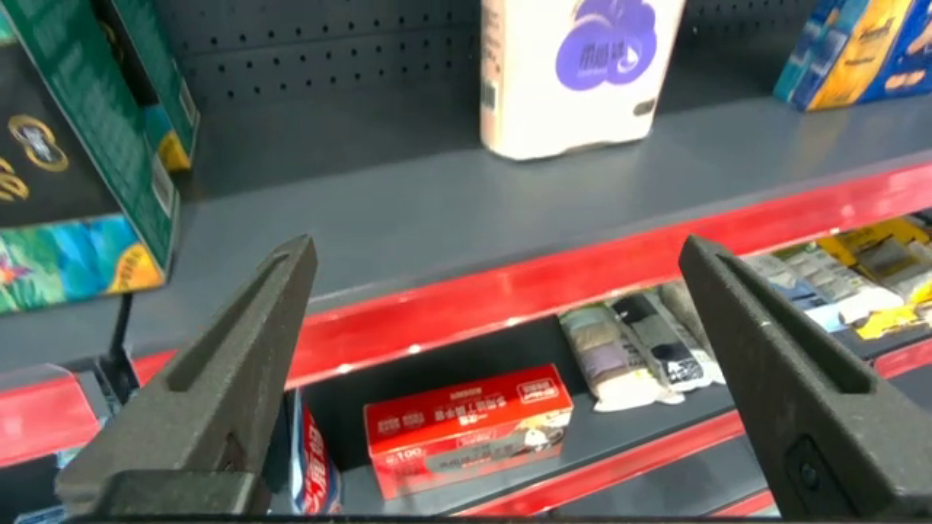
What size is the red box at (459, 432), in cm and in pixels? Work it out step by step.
Real size: about 23.4 cm
Edges: (371, 453), (571, 408)
Size in the image = sqrt((571 - 371)^2 + (453 - 408)^2) = 205 px
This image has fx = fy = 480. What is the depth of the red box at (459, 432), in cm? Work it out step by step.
Depth = focal length * real size / size in the image = 480 * 23.4 / 205 = 54.8 cm
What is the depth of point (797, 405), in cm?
8.1
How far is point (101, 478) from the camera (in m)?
0.06
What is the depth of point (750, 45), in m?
0.60
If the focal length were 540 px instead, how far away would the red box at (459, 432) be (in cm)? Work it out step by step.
Depth = focal length * real size / size in the image = 540 * 23.4 / 205 = 61.6 cm
